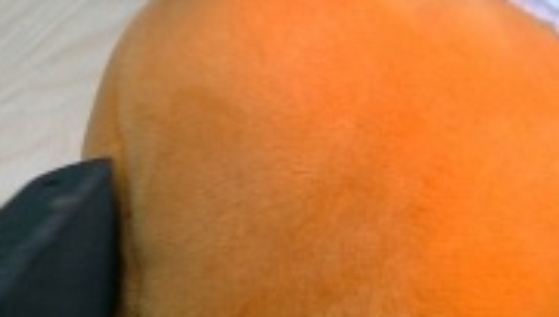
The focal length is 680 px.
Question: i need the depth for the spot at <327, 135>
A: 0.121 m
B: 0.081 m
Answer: B

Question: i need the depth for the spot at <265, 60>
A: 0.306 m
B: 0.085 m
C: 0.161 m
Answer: B

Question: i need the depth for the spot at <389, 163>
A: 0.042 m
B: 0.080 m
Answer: B

